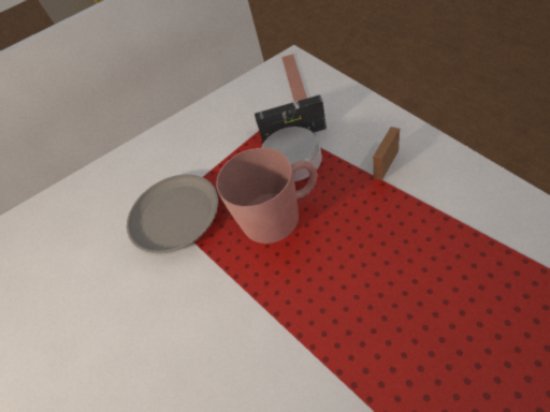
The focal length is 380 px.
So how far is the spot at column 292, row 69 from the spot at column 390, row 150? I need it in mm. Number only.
299
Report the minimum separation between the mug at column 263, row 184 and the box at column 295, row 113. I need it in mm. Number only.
96
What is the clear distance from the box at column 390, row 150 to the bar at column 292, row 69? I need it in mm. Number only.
147
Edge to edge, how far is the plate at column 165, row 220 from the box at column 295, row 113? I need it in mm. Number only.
106
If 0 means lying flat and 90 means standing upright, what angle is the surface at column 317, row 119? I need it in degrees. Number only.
90
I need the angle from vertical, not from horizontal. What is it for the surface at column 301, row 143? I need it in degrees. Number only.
90
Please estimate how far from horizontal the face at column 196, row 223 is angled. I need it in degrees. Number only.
0
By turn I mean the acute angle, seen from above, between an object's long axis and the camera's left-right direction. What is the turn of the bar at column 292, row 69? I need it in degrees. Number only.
82
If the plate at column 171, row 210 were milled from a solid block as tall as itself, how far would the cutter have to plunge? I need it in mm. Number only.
12
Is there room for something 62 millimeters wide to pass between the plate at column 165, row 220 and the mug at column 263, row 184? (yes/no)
no
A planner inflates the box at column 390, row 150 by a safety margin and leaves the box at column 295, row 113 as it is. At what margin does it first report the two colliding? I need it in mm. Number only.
105
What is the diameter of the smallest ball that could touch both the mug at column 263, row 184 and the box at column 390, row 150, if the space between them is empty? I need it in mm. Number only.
75
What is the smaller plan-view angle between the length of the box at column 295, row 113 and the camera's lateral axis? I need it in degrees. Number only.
10
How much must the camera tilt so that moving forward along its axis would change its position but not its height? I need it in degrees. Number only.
51
